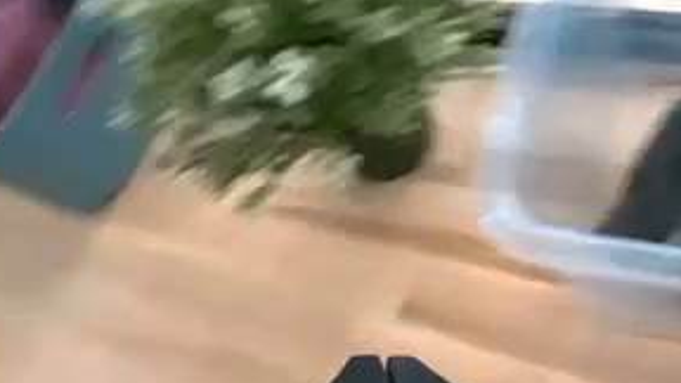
### Which one is closer up, the point at (261,247) or the point at (171,31)?
point at (171,31)

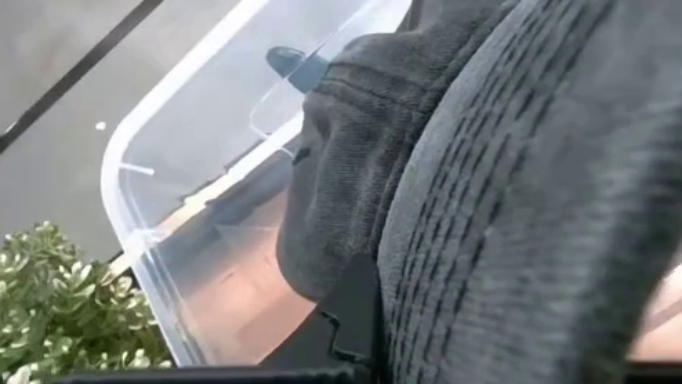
### Which one is closer up, the point at (61,152) or the point at (66,339)?
point at (66,339)

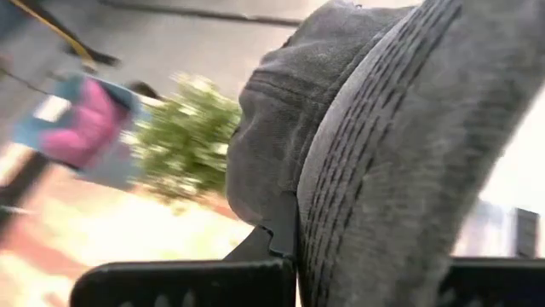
### Which one is closer up, the point at (390,293) or the point at (223,111)?
point at (390,293)

